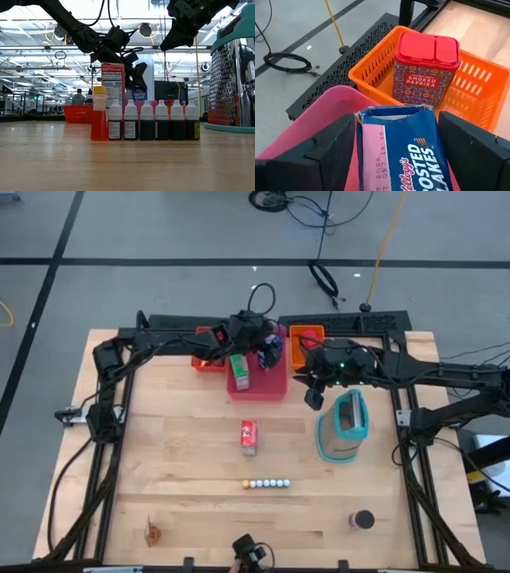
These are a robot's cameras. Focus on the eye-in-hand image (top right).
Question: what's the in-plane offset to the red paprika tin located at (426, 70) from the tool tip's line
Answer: Correction is 4.0 centimeters to the right and 0.1 centimeters up.

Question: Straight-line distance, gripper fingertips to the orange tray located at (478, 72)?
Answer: 17.1 centimeters in a straight line.

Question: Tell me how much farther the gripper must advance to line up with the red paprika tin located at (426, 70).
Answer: Roughly 9.5 centimeters ahead of the tips.

